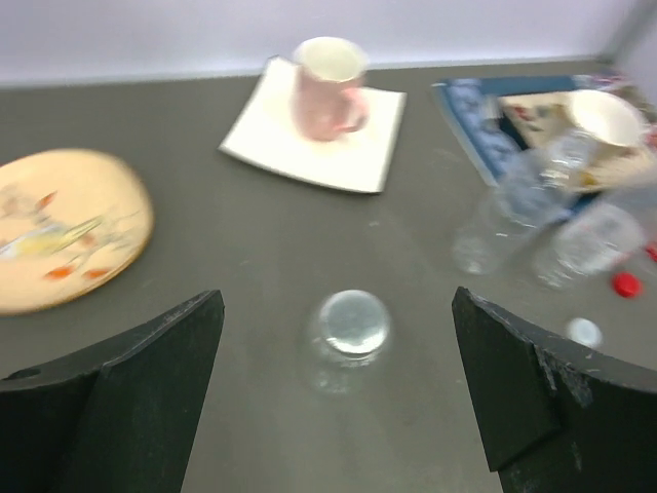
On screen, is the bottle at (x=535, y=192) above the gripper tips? yes
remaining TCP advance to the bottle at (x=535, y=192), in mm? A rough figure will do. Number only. 202
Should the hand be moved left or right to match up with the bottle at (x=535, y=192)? right
